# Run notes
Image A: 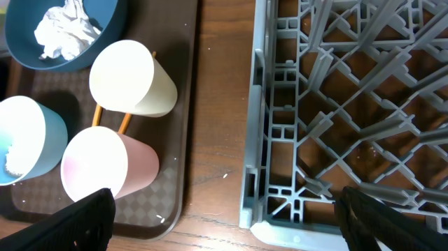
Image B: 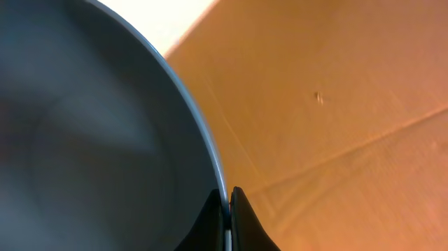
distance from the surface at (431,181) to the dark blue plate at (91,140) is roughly 46.9 cm
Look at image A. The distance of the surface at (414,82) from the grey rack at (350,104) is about 6.1 cm.
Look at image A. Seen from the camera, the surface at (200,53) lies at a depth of 30.9 cm.
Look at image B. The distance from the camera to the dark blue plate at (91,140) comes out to 14.3 cm.
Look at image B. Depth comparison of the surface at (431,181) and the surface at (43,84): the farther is the surface at (431,181).
